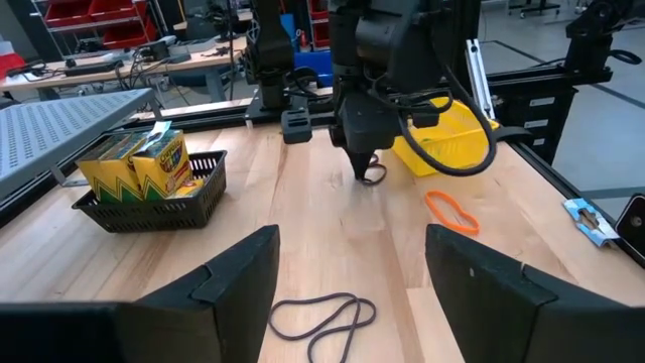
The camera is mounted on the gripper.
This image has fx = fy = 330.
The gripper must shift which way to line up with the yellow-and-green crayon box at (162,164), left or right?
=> left
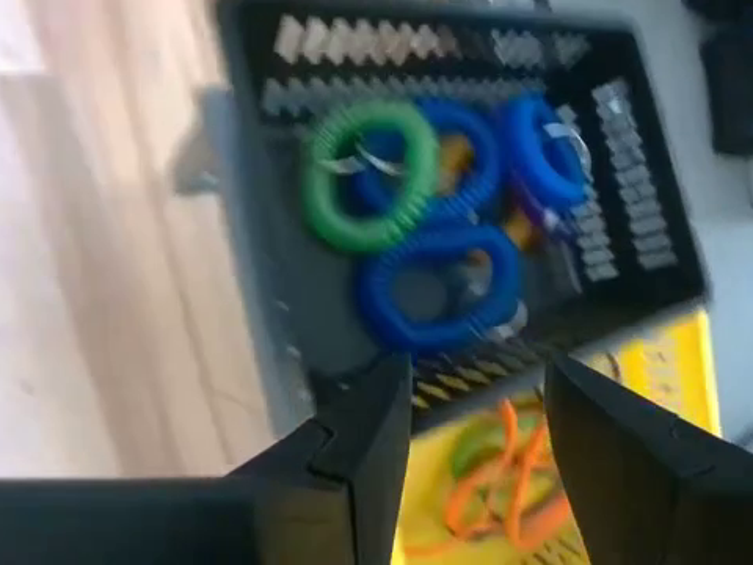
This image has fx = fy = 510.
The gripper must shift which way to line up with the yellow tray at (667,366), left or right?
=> right
